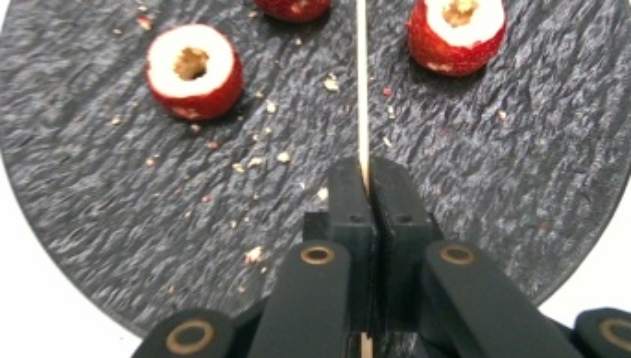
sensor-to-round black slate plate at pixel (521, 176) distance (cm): 12.4
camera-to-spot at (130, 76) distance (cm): 13.5
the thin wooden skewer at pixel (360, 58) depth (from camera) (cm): 13.8
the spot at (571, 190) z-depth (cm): 11.8
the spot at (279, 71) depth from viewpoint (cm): 14.0
